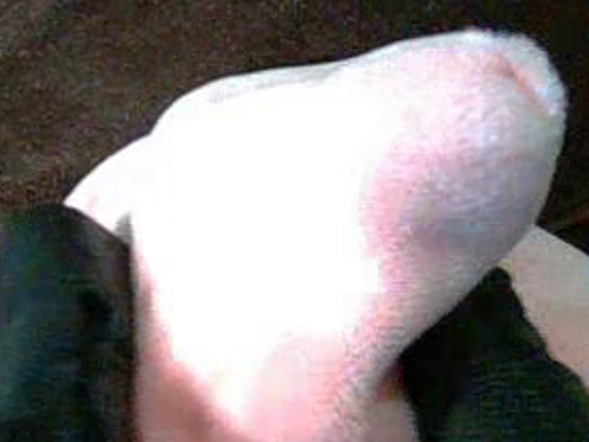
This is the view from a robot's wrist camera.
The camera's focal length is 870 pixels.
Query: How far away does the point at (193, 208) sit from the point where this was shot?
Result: Roughly 76 mm.
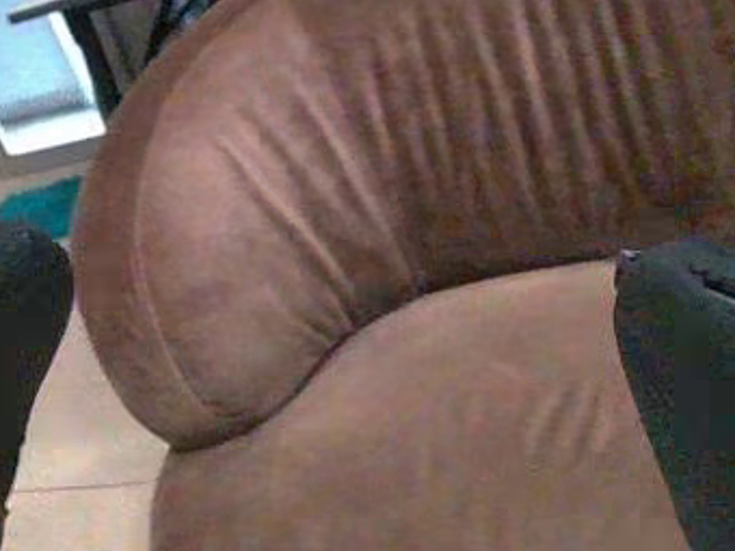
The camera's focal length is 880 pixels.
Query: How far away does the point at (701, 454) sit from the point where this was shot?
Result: Roughly 88 mm.
